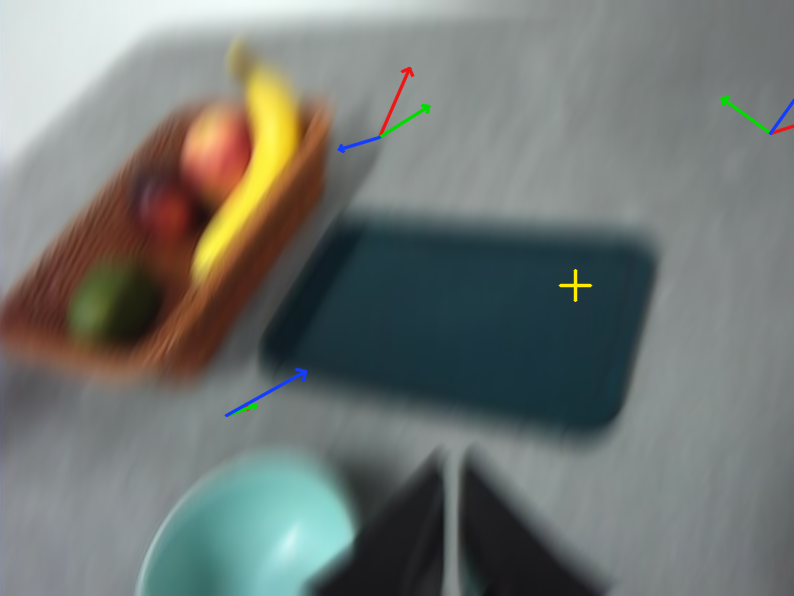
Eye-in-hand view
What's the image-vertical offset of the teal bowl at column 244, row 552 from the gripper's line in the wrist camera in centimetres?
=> 17.8 cm down
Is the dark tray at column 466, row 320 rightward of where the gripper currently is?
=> yes
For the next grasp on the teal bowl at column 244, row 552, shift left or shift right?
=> left
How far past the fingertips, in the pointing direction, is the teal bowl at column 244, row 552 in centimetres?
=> roughly 18.5 cm
